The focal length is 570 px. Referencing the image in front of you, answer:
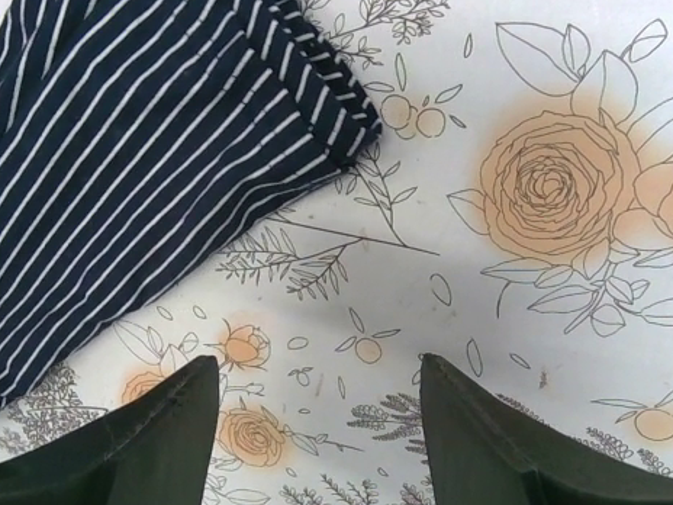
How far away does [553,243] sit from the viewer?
16.2 centimetres

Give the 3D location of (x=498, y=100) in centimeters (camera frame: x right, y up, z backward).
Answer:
(4.3, 4.0, -15.7)

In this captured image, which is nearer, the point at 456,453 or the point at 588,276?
the point at 456,453

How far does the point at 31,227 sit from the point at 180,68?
0.277 feet

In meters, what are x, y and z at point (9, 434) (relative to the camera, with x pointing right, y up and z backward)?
(-0.160, -0.089, -0.268)

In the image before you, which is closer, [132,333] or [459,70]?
[459,70]

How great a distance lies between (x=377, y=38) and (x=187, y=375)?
104 mm

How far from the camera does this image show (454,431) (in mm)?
107

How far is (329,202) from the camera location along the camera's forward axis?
0.180 m

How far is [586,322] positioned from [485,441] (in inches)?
3.61

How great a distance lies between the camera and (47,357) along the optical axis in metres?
0.225

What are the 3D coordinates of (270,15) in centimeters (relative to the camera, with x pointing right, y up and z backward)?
(-1.7, 6.2, -15.3)

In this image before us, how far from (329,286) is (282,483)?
88 millimetres

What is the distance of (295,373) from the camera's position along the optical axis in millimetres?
203

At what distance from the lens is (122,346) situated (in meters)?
0.226

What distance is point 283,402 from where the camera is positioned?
0.682 ft

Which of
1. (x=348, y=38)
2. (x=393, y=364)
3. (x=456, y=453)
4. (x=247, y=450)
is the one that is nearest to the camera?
(x=456, y=453)

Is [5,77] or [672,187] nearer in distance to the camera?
[672,187]

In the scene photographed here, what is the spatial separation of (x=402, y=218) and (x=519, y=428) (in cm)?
9.1

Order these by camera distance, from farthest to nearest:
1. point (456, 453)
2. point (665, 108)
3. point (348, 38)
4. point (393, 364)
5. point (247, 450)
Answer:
1. point (247, 450)
2. point (393, 364)
3. point (348, 38)
4. point (665, 108)
5. point (456, 453)

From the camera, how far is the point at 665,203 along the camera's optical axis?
150mm

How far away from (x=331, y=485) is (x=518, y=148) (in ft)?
0.454

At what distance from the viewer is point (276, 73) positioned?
0.153 meters
